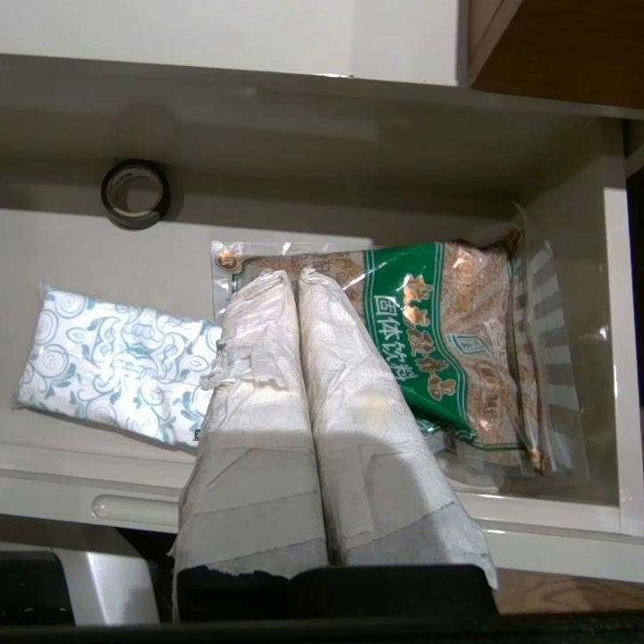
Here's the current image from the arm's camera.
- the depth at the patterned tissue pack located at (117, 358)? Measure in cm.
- 47.1 centimetres
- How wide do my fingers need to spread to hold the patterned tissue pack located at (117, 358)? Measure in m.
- 0.099 metres
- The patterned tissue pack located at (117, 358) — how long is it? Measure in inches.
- 5.8 inches
